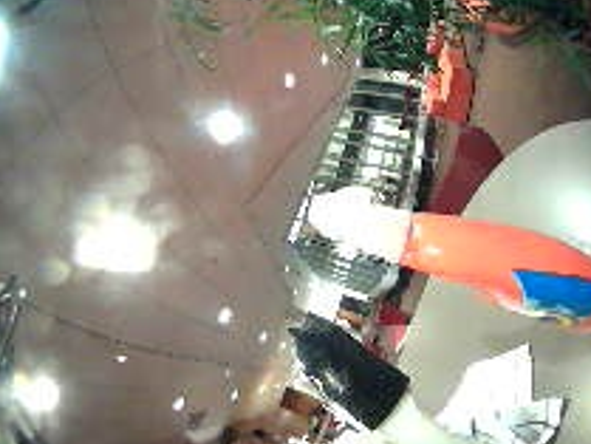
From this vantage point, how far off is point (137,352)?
About 201.3 cm

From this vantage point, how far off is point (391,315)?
About 192.6 cm

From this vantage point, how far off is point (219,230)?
About 308.1 cm

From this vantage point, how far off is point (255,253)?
About 402.0 cm

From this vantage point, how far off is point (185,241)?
About 257.8 cm

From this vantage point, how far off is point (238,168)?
About 316.9 cm

